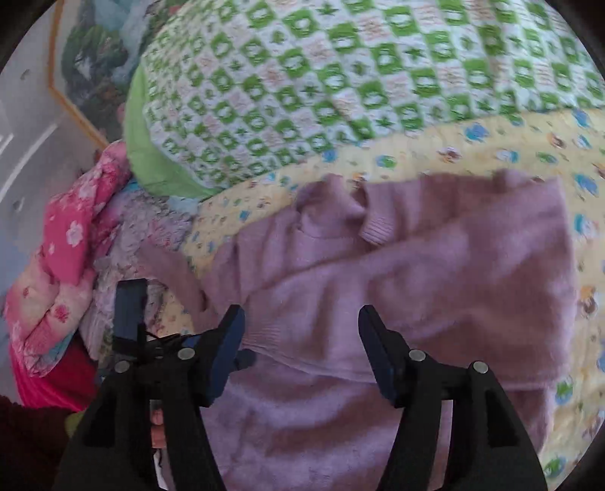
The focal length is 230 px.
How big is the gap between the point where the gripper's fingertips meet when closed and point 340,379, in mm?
115

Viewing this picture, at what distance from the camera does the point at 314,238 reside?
0.953 feet

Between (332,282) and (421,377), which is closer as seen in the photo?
(421,377)

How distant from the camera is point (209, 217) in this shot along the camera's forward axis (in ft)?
1.828

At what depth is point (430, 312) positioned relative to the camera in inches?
6.91

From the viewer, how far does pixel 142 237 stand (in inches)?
22.42

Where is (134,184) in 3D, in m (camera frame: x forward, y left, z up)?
(0.613, 0.552, 0.218)

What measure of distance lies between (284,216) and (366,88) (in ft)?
0.733

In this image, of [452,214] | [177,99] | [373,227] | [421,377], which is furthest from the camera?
[177,99]

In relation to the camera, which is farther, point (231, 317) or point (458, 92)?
point (458, 92)

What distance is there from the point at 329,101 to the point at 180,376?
35.9cm

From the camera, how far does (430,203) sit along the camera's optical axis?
0.212 metres

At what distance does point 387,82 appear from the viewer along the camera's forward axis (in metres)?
0.239

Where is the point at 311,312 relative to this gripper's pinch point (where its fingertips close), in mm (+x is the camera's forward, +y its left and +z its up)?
(118, -11, -31)

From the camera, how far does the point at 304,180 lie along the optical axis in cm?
37.4

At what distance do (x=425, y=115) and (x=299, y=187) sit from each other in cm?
23.3

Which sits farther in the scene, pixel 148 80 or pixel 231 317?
pixel 148 80

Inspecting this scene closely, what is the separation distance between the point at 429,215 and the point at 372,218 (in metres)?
0.063

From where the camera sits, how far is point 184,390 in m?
0.056

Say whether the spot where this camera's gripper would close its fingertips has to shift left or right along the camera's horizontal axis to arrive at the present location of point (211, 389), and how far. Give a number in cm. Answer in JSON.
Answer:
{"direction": "left", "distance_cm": 3.1}

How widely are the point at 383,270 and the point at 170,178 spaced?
2.083 feet

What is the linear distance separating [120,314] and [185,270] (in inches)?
15.25

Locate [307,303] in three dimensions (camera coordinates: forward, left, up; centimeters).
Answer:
(25.4, -0.8, -6.0)

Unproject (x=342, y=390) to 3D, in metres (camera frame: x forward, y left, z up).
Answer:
(0.188, -0.039, -0.132)

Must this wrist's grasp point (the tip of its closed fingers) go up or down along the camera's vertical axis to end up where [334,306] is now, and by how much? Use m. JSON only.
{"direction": "down", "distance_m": 0.023}

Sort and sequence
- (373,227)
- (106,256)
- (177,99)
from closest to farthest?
(373,227) → (177,99) → (106,256)

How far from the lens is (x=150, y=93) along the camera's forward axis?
1.195 feet
